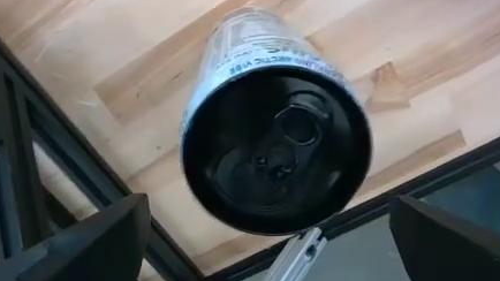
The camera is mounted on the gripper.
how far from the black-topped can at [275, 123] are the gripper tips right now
2.6 centimeters
